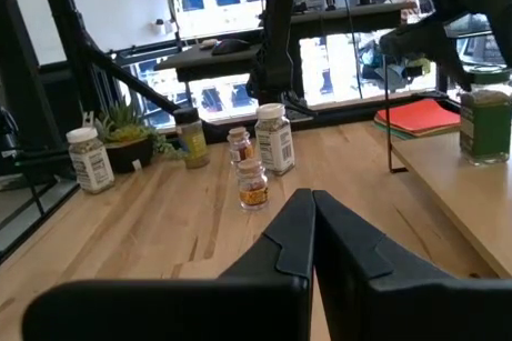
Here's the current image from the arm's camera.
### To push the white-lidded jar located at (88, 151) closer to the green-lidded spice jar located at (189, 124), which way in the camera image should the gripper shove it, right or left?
right

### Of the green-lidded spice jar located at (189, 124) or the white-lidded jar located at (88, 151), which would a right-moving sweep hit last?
the green-lidded spice jar

